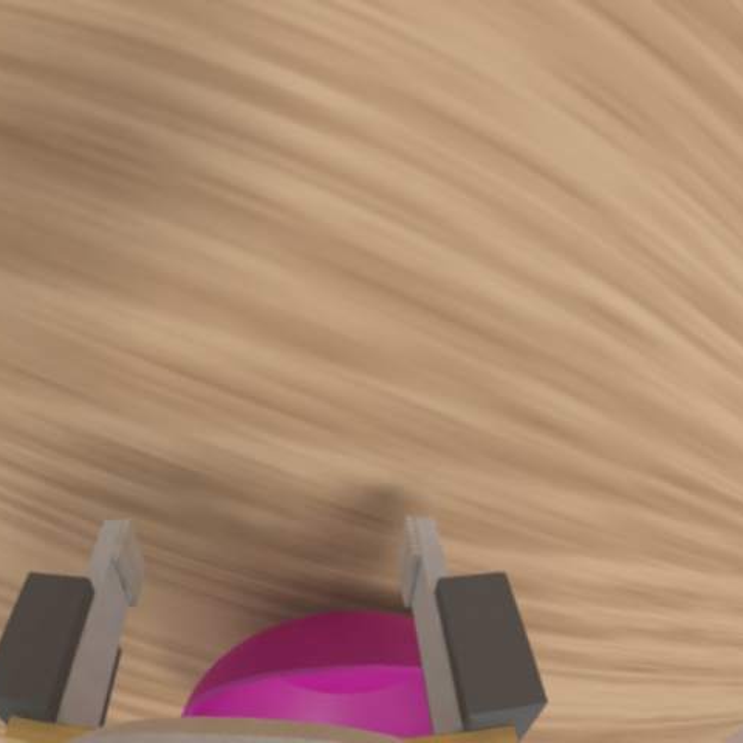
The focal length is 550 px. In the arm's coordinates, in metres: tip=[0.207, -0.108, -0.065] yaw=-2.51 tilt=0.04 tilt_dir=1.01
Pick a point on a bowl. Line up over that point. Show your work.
Bowl: pixel (324, 692)
Going straight down, the gripper lands at: (273, 499)
Offset right in the picture: about 0.016 m
Offset up in the picture: about -0.112 m
Picture right, in the arm's axes = (cos(yaw), sin(yaw)) = (cos(-2.51), sin(-2.51)) = (-0.807, -0.590)
Picture up, in the arm's axes = (-sin(yaw), cos(yaw)) = (0.590, -0.807)
Move = offset right * picture right + offset up * picture up = 0.016 * (-0.807, -0.590) + (-0.112) * (0.590, -0.807) = (-0.079, 0.081) m
New position = tip + move = (0.207, -0.108) + (-0.079, 0.081) = (0.128, -0.027) m
Length of the move = sqrt((-0.079)^2 + 0.081^2) = 0.113 m
Already lined up (within 0.02 m)? 0.113 >= 0.02, so no
